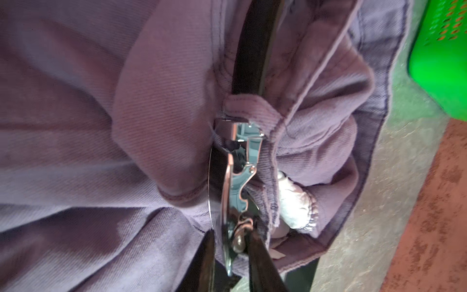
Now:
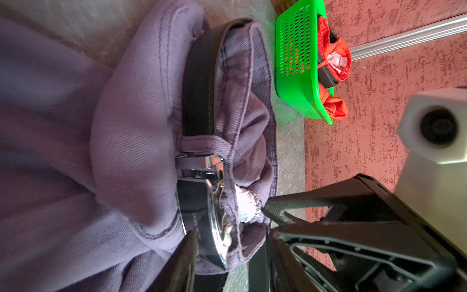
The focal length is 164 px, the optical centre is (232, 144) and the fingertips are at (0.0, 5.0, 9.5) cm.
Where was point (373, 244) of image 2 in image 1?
out of view
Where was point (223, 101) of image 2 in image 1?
[297, 51]
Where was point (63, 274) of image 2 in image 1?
[86, 196]
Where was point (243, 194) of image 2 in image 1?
[293, 194]
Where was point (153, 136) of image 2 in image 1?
[184, 83]
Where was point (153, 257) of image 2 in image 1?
[178, 215]
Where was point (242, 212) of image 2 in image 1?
[289, 215]
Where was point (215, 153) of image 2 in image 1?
[251, 123]
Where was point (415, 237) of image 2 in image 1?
out of view
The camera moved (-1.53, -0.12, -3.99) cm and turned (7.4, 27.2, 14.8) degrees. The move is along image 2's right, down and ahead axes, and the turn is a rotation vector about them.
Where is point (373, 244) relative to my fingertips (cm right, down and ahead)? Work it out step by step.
In image 1: out of view, so can't triangulate
Estimated depth: about 9.6 cm
Right of the camera: about 8.3 cm
Down from the camera: about 5.5 cm
From the fingertips = (right, down, depth) - fingertips = (8.3, 5.5, 9.6) - (0.0, 5.0, 9.5) = (8.3, 0.5, 0.1) cm
If I closed now, would that point be between the fingertips? no
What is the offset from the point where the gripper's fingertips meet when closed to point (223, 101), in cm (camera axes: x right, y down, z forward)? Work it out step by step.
In image 1: (297, 51)
Lens distortion: small
Without the rotation = (297, 51) rotated by (-7.4, -27.2, -14.8) degrees = (195, 78)
Parallax in x = 195 - 223 = -28 px
Pixels from centre = 195 - 232 = -37 px
Depth = (focal length * move right - pixels from centre * move ahead) / parallax = (164 * (-1.53) - (-37) * (-3.99)) / (-28) = (-250.92 - 147.63) / (-28) = -398.55 / (-28) = 14.2 cm
Right of the camera: about -0.7 cm
Down from the camera: about -3.5 cm
From the fingertips = (right, down, depth) - fingertips = (-0.7, -3.5, 14.2) - (0.0, 5.0, 9.5) = (-0.7, -8.5, 4.7) cm
If I closed now, would that point be between the fingertips? no
